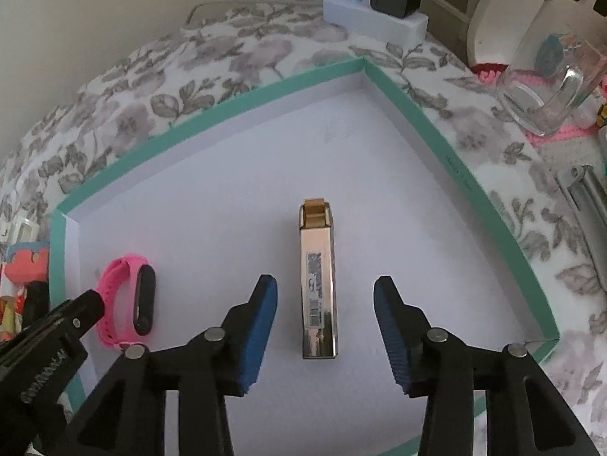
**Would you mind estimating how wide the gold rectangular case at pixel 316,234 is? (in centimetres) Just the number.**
1.6

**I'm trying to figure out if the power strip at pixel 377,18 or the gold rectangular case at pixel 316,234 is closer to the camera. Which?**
gold rectangular case

